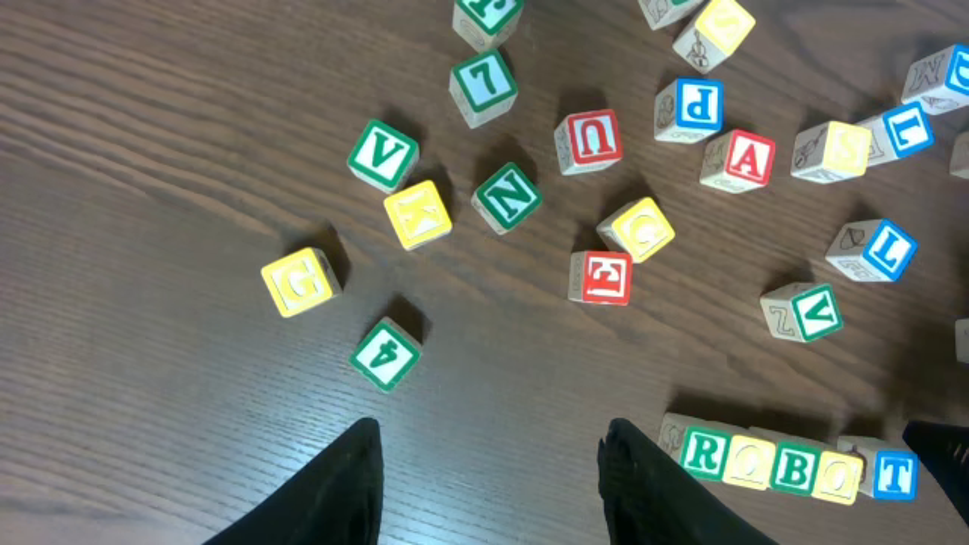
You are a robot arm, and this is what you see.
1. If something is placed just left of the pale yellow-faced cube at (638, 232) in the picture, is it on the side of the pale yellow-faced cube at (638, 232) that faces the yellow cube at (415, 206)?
yes
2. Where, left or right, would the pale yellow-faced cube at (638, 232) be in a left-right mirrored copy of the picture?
left
